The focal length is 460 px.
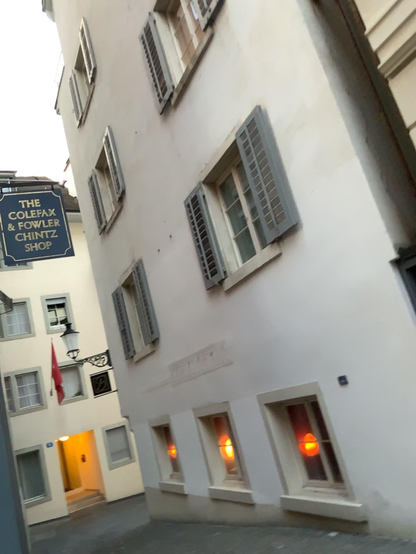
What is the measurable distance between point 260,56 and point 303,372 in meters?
3.34

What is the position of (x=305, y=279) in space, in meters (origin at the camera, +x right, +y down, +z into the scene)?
(0.99, 0.08, 4.59)

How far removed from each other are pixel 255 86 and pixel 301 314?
247cm

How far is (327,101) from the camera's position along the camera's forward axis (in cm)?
410

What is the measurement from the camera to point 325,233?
4.30m

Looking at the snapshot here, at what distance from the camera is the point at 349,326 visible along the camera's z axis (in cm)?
416

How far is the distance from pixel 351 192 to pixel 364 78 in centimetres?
122

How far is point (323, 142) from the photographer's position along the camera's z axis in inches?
165

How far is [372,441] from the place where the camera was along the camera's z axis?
405 cm

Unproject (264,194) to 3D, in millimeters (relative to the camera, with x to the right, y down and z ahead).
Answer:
(619, -825, 4953)

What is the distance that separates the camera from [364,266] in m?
3.94

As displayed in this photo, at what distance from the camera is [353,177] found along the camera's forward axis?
12.9 feet

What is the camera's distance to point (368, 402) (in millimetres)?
4055

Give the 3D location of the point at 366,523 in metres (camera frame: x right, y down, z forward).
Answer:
(1.46, 2.32, 4.22)

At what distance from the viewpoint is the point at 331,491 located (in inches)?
186

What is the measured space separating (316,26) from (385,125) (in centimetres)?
118
